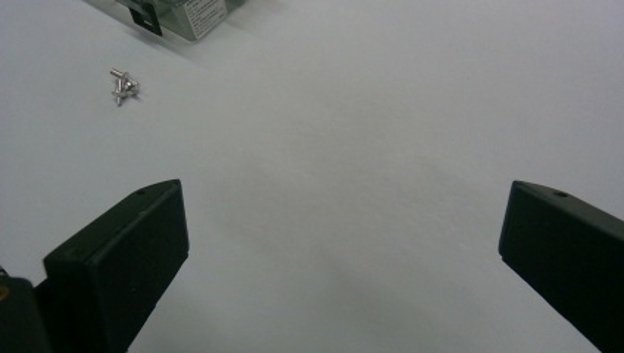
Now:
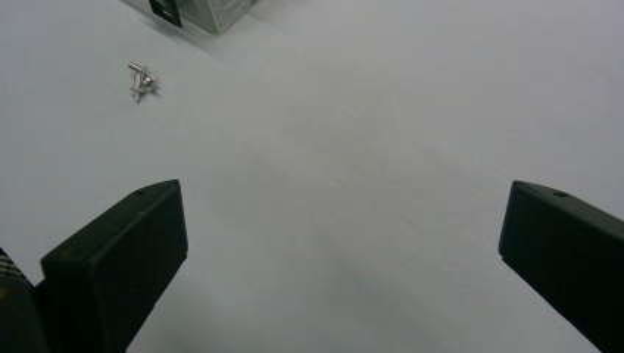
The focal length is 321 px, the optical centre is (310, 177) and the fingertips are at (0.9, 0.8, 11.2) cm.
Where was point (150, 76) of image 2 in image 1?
[130, 81]
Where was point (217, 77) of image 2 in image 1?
[195, 81]
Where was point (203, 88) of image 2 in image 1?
[183, 92]
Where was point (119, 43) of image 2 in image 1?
[102, 51]
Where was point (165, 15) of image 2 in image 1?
[146, 24]
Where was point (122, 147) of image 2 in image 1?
[105, 149]
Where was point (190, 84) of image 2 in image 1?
[170, 88]
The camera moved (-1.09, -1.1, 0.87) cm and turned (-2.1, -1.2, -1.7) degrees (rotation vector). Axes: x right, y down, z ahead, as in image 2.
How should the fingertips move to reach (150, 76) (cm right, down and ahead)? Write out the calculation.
Same point in image 1: (130, 81)
Lens distortion: small
Without the rotation = (130, 81) rotated by (2.1, 1.2, 1.7) degrees = (140, 64)
Shift in y = 64 − 76 = -12 px
Pixels from centre = 64 − 177 = -113 px
Depth = (focal length × move down − pixels from centre × move ahead) / shift = (321 × (-1.1) − (-113) × 0.87) / (-12) = (-353.1 − (-98.31)) / (-12) = -254.79 / (-12) = 21.2 cm
Right of the camera ≈ -10.7 cm
Down from the camera ≈ -6.8 cm
Offset = (right, down, depth) − fingertips = (-10.7, -6.8, 21.2) − (0.9, 0.8, 11.2) = (-11.6, -7.6, 10.0) cm
Between the fingers? no
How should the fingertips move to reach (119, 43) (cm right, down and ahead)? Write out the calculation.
Same point in image 1: (102, 51)
Lens distortion: small
Without the rotation = (102, 51) rotated by (2.1, 1.2, 1.7) degrees = (112, 33)
Shift in y = 33 − 43 = -10 px
Pixels from centre = 33 − 177 = -144 px
Depth = (focal length × move down − pixels from centre × move ahead) / shift = (321 × (-1.1) − (-144) × 0.87) / (-10) = (-353.1 − (-125.28)) / (-10) = -227.82 / (-10) = 22.8 cm
Right of the camera ≈ -13.7 cm
Down from the camera ≈ -9.6 cm
Offset = (right, down, depth) − fingertips = (-13.7, -9.6, 22.8) − (0.9, 0.8, 11.2) = (-14.6, -10.4, 11.6) cm
Between the fingers? no
